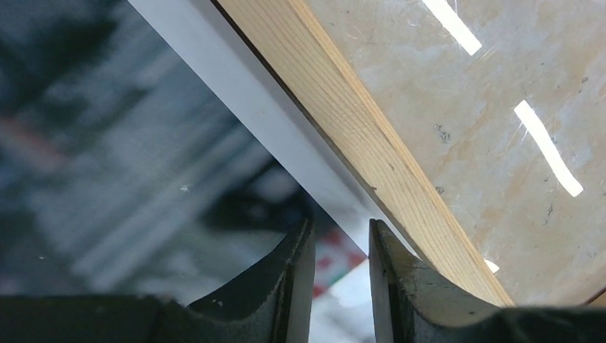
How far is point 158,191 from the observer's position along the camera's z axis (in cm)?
13.5

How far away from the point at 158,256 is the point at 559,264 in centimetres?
20.0

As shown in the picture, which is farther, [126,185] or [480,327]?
[126,185]

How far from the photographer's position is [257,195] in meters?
0.142

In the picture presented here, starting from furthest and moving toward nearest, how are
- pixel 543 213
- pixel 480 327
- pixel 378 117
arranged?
pixel 543 213 > pixel 378 117 > pixel 480 327

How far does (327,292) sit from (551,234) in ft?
0.395

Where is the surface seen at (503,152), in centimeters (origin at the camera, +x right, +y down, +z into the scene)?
(8.6, -0.8, 16.4)

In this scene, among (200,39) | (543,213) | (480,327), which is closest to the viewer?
(480,327)

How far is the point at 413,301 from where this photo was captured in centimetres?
7.2

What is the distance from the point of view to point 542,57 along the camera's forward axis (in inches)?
5.84

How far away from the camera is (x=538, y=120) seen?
0.160m

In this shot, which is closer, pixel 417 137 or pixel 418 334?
pixel 418 334

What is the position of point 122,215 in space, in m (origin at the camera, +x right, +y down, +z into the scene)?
(-0.059, 0.014, 0.136)

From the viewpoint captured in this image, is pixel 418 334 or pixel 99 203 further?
pixel 99 203

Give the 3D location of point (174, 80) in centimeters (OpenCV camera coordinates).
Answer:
(-3.7, -2.7, 12.1)

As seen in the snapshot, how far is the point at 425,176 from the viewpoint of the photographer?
0.525 ft

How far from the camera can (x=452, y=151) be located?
0.158 m

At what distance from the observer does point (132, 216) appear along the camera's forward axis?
0.136 m

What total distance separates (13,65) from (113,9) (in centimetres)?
3.1

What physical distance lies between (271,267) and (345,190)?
61 millimetres

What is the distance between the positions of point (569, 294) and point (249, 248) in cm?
19.3

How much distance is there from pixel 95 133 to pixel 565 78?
0.573ft

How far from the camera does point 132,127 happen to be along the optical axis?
0.124 metres
